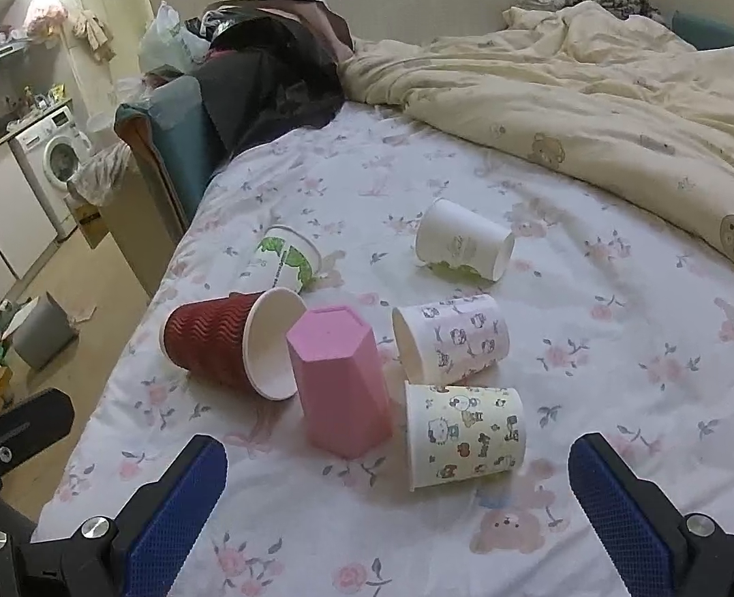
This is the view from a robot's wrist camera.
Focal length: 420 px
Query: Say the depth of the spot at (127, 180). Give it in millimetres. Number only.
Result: 802
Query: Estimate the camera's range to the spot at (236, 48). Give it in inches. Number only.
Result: 41.1
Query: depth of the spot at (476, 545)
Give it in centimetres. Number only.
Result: 21.0
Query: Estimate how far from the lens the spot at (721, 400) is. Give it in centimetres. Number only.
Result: 22.6
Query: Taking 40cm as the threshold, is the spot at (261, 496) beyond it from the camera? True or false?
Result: false
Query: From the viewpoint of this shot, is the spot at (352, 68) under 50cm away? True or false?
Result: false
